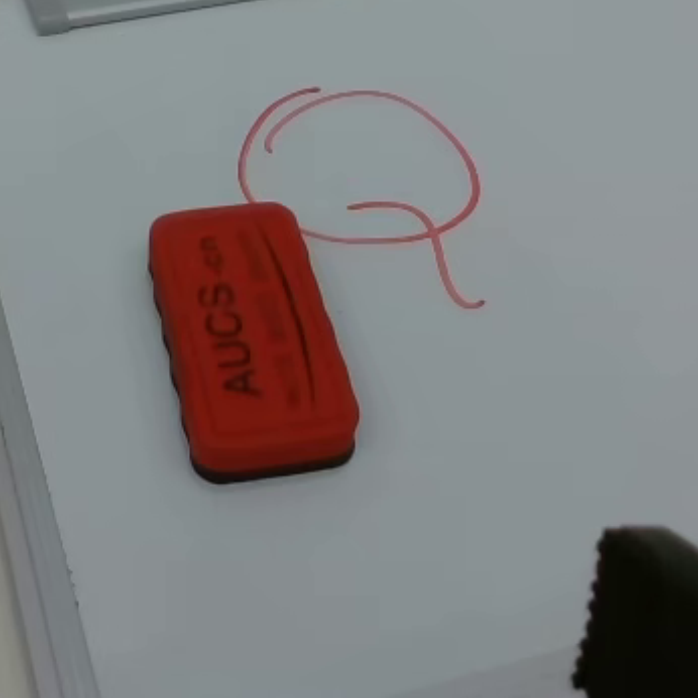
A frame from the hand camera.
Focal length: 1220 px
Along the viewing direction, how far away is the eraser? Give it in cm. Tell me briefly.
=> 43.3 centimeters or so.
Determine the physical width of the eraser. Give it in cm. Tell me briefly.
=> Best guess: 5.9 centimeters.
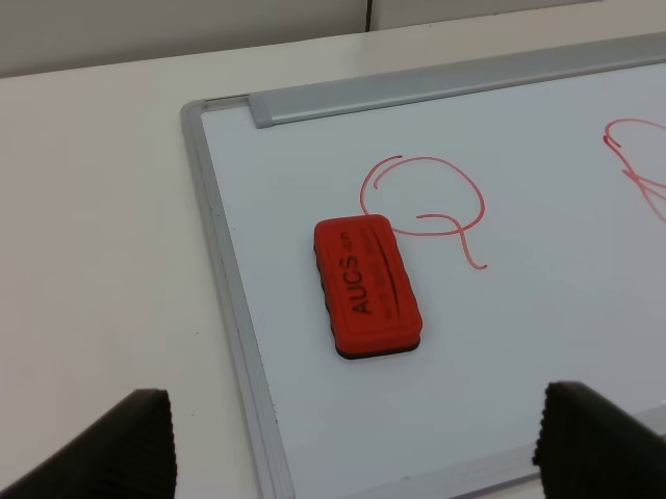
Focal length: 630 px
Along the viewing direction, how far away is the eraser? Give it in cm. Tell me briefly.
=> 43.2 centimeters or so.
